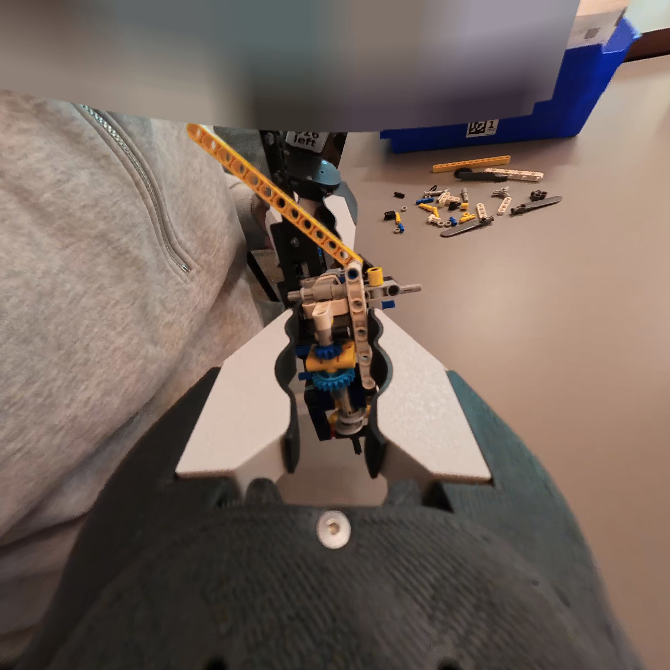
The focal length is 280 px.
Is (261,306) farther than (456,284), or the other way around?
(261,306)

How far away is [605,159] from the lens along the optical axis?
36.8 centimetres

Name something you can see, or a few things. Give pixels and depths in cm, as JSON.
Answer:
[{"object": "blue bin", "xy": [580, 109], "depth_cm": 37.6}, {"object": "long yellow beam", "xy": [268, 192], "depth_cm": 14.3}, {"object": "lego assembly", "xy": [341, 348], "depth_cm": 13.8}, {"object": "grey table", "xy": [543, 362], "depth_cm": 24.7}]

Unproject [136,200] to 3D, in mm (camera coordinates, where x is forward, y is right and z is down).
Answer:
(174, -123, -83)

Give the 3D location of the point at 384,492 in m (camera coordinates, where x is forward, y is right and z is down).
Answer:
(0.219, 0.038, 0.123)

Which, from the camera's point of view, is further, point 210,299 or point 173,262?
point 210,299

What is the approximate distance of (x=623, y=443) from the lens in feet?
0.672

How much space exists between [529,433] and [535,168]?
1.216ft

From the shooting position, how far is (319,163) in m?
0.294

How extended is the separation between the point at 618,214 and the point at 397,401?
413 millimetres

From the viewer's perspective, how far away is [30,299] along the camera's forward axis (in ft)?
0.406

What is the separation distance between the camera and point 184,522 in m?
0.054

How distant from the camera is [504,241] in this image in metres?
0.330

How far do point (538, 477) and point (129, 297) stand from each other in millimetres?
210

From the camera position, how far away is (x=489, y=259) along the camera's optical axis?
320 millimetres

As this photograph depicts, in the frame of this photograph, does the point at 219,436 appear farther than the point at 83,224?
No

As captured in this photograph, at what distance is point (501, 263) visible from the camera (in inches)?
12.35

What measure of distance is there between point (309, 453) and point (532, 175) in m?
0.439
